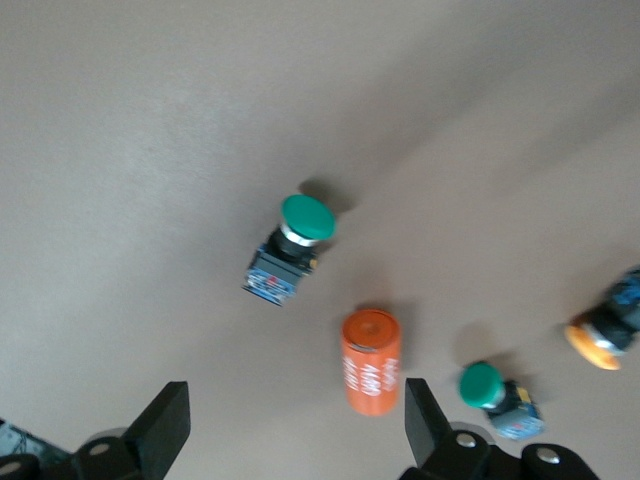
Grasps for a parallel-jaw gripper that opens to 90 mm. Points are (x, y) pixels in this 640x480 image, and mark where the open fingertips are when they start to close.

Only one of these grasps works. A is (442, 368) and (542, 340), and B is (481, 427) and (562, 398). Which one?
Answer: B

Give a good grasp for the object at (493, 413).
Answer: [[456, 375], [543, 407]]

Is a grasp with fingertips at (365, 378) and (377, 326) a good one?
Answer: No

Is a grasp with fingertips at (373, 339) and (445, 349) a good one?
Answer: No

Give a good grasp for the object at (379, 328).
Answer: [[332, 353], [410, 354]]

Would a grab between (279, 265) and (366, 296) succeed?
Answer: No

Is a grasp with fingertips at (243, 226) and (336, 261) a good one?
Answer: Yes

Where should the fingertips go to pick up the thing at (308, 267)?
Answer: [[252, 225], [329, 263]]

